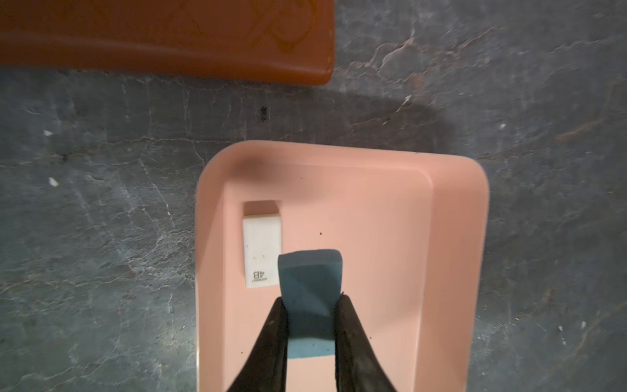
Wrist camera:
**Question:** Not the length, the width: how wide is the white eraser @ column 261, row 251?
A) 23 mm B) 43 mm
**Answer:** A

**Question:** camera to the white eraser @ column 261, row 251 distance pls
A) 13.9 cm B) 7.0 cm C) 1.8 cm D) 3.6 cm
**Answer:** A

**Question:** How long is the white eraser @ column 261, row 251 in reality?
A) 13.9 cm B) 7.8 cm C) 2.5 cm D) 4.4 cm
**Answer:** D

